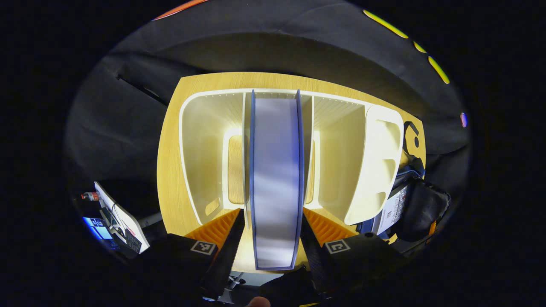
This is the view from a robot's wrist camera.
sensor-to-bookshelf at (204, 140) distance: 21.7 cm
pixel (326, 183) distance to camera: 29.2 cm
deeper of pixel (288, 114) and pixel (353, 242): Pixel (288, 114)
